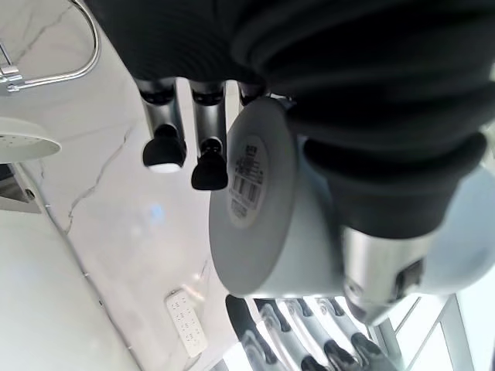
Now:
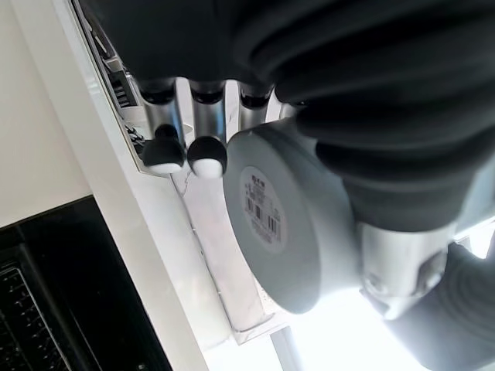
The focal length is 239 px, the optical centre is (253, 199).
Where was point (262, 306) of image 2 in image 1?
[186, 349]
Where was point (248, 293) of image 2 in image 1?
[168, 338]
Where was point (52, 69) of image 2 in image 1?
out of view
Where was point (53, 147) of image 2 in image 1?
out of view
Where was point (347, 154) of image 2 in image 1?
on the gripper
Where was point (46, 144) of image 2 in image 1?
out of view
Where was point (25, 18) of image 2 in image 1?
out of view
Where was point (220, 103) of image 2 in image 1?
on the gripper
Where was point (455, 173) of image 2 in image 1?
on the gripper
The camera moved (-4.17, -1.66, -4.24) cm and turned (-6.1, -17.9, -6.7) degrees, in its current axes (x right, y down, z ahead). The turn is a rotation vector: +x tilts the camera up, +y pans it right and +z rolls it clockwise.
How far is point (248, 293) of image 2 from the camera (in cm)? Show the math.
Match in image 1: (168, 338)
Lens distortion: small
Corrected for the turn = (168, 338) rotated by (6.1, 17.9, 6.7) degrees = (236, 293)
Shift in x = 236 - 248 = -12 px
Pixels from centre = 236 - 253 = -17 px
Depth = (focal length * move right - pixels from centre * move ahead) / shift = (239 * (-4.17) - (-17) * (-4.24)) / (-12) = (-996.63 - 72.08) / (-12) = -1068.71 / (-12) = 89.1 cm
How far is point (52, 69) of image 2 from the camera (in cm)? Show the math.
Match in image 1: out of view, so can't triangulate
Depth ~ 23.9 cm
